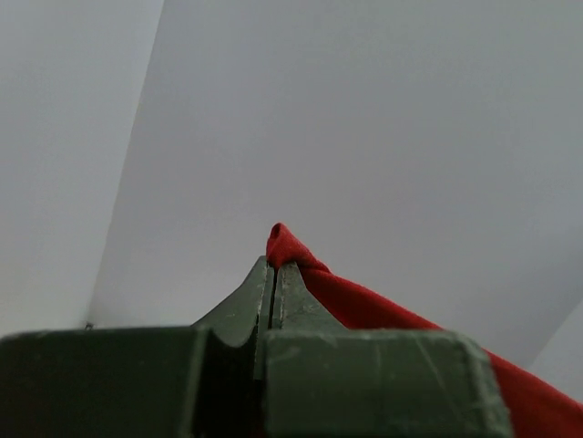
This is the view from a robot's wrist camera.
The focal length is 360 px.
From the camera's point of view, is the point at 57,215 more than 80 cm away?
No.

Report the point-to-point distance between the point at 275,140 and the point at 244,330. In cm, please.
70.6

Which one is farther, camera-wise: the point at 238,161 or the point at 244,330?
point at 238,161

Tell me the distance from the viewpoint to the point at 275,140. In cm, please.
75.1

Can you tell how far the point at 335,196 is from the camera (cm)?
80.4

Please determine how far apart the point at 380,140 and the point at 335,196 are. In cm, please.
15.4

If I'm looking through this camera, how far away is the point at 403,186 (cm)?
79.6

